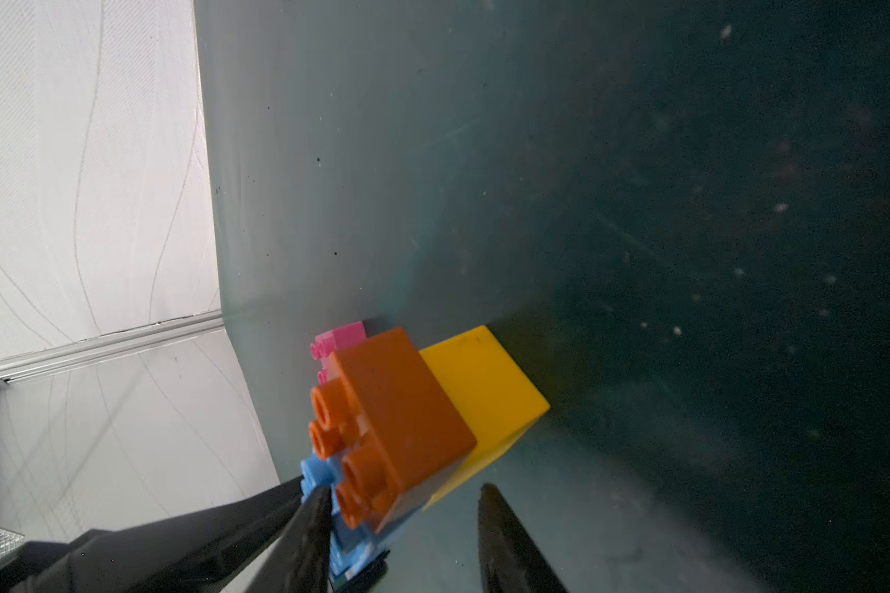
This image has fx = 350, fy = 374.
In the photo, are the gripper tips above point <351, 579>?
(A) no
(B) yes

(B) yes

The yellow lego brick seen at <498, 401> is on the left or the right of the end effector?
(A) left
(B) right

(B) right

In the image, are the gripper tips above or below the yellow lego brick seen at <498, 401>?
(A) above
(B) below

(B) below

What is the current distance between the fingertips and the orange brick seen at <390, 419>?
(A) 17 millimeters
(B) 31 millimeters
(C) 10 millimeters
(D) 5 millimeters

(B) 31 millimeters

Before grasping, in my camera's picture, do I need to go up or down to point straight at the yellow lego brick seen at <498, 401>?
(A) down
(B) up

(B) up

